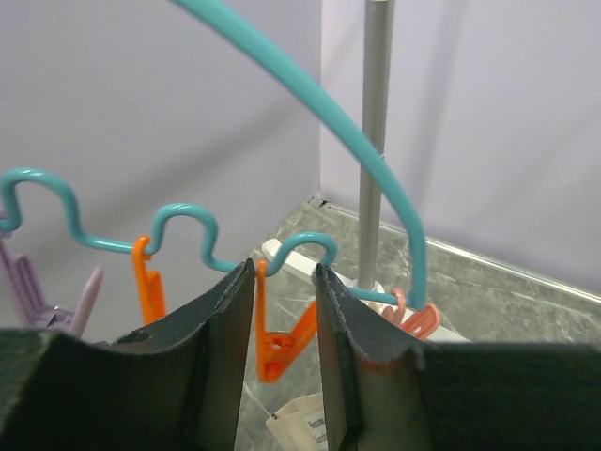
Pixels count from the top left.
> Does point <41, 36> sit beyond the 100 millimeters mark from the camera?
yes
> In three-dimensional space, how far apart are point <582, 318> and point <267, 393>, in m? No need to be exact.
Around 0.45 meters.
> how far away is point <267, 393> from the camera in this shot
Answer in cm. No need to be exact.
Maybe 44 centimeters.
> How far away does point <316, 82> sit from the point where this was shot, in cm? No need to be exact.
Estimated at 63 centimeters.
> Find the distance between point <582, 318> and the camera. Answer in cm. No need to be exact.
Estimated at 51 centimeters.
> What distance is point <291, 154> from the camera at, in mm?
About 645 millimeters.
